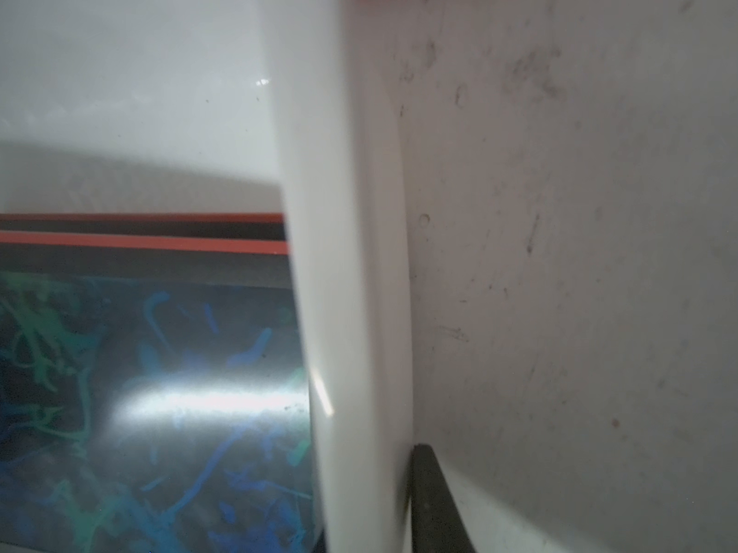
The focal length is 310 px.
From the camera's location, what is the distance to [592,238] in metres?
0.076

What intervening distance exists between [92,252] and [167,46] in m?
0.067

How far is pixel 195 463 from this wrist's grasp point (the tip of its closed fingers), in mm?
66

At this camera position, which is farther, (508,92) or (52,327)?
(52,327)

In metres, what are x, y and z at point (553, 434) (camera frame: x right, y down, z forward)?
(0.051, 0.041, 0.086)

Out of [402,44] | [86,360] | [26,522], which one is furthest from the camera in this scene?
[26,522]

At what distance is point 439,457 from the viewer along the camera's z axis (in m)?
0.105

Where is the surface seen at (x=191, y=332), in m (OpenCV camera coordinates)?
(-0.058, 0.017, 0.100)

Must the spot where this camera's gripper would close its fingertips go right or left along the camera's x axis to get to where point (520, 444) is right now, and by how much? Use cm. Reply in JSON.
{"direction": "right", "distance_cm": 4.5}

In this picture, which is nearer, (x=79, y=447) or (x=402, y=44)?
(x=402, y=44)

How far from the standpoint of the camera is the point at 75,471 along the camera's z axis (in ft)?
0.401

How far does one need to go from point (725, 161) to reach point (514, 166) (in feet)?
0.126

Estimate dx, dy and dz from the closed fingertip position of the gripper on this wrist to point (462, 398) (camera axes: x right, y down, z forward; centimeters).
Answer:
(3.0, -1.7, 0.4)

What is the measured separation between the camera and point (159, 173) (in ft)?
0.385

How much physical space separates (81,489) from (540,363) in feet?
0.588

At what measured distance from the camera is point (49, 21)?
11.1cm

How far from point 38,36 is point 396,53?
5.23 inches

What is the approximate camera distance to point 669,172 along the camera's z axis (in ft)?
0.220

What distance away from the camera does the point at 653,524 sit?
7.6 centimetres

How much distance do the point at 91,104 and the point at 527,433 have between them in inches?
7.34

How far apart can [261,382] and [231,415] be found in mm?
18

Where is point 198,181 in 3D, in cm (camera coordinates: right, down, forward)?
(-6.2, -3.2, 11.3)

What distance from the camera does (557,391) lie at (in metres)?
0.084

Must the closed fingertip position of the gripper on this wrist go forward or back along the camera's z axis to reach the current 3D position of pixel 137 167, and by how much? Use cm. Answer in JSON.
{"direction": "forward", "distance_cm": 2.6}

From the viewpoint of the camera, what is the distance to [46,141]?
5.13 inches

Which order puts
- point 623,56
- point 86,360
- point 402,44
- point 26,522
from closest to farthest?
1. point 623,56
2. point 402,44
3. point 86,360
4. point 26,522

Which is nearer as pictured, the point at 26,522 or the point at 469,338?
the point at 469,338
